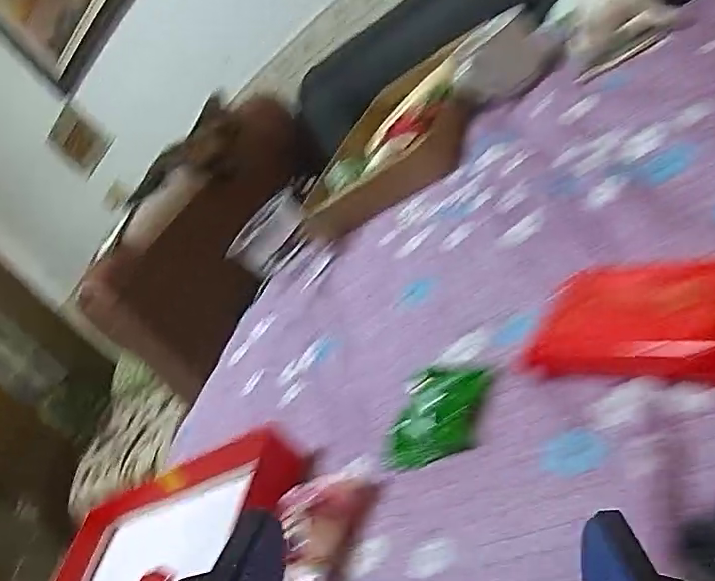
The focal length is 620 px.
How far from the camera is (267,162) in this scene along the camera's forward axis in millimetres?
1833

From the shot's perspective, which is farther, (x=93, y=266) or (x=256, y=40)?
(x=256, y=40)

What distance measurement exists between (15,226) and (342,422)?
3.353 meters

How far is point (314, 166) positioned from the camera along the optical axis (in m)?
1.885

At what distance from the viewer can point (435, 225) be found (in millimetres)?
464

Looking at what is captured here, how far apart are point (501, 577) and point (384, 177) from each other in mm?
423

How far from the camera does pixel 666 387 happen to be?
0.660ft

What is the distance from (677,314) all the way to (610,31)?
34.9cm

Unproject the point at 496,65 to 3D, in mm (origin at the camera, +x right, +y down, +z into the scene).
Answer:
(124, -213, 542)

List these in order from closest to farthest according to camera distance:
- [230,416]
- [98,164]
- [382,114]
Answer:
[230,416] < [382,114] < [98,164]

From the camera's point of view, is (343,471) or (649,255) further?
(343,471)

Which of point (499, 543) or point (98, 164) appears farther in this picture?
point (98, 164)

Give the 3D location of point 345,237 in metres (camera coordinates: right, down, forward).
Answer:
(-0.012, -0.052, 0.605)

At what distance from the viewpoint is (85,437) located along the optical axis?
10.216 feet

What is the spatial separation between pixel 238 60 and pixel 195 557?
1985 mm

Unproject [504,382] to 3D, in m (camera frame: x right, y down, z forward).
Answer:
(0.067, 0.042, 0.276)

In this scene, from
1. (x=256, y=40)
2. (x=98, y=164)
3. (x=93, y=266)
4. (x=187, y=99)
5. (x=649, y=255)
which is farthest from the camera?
(x=98, y=164)

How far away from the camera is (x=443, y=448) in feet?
0.871

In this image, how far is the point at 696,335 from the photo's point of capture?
0.189m

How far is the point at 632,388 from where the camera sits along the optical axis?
0.214 meters

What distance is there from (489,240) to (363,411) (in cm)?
13.2

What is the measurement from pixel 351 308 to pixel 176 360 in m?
1.141

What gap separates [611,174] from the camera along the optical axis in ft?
1.072
